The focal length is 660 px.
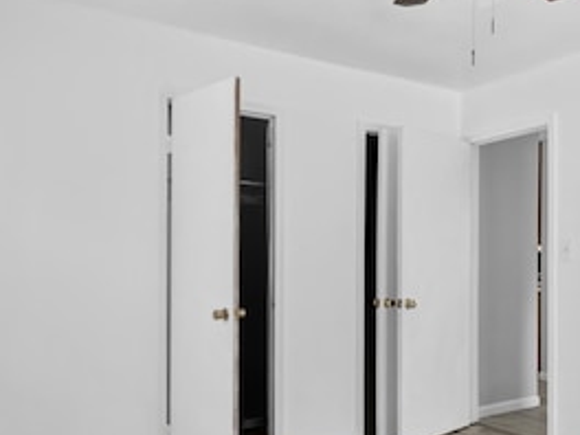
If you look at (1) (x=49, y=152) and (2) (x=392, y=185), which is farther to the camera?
(2) (x=392, y=185)

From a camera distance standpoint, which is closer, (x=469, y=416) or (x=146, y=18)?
(x=146, y=18)

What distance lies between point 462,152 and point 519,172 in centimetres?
92

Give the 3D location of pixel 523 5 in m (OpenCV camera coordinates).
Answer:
(1.17, -1.06, 3.20)

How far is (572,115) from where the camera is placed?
12.5ft

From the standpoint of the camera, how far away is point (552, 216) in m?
3.87

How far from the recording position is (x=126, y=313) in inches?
146

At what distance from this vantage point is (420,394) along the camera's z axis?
4.21 m

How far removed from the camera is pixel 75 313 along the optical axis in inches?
142

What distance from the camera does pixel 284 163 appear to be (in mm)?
4184

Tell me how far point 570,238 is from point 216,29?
7.74 feet

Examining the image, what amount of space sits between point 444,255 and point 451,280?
18 cm

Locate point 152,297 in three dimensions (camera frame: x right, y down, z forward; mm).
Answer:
(-693, 438, 3760)

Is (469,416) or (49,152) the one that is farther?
(469,416)

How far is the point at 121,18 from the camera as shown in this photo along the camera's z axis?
12.5 ft

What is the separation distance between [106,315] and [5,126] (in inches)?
39.8

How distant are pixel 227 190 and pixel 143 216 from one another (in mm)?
609

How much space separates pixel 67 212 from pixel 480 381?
3088 mm

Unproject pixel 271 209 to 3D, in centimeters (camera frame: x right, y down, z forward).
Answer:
(-8, -4, 421)

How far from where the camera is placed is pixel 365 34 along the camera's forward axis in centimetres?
379

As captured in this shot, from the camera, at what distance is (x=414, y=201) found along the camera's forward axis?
169 inches
